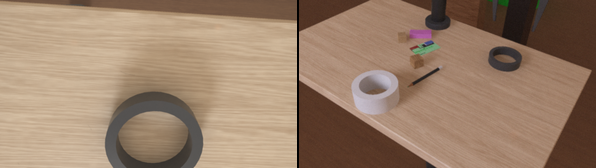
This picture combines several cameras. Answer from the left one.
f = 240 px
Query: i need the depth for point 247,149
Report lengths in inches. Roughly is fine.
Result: 11
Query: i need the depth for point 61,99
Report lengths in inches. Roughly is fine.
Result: 10
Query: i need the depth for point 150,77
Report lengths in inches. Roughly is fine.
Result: 10
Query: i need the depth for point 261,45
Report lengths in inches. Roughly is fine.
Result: 9
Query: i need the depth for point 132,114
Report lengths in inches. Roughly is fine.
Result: 9
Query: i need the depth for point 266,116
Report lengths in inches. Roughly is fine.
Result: 10
